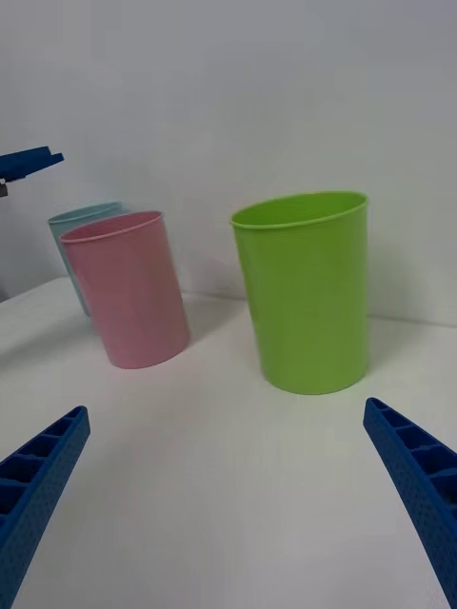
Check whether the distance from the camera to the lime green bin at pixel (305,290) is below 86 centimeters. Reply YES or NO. YES.
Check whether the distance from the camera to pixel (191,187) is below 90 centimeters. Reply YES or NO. YES.
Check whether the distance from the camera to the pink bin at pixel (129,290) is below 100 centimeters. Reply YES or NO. YES.
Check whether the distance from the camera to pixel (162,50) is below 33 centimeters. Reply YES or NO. NO.
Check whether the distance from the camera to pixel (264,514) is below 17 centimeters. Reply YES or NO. NO.
